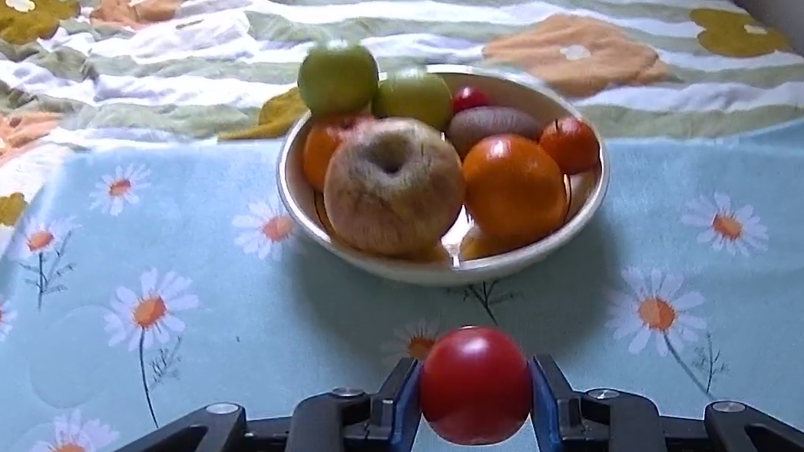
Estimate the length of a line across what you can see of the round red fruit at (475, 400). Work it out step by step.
Real span ~ 3.0 cm
Edge pixels: (475, 327), (475, 444)
Span in the image = 444 - 327 = 117 px
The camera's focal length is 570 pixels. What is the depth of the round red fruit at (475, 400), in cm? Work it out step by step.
Depth = focal length * real span / span in the image = 570 * 3.0 / 117 = 14.6 cm
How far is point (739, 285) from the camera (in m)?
0.32
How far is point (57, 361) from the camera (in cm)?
26.4
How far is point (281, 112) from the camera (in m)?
0.77
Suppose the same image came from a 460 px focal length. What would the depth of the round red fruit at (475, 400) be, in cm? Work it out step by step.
Depth = focal length * real span / span in the image = 460 * 3.0 / 117 = 11.8 cm
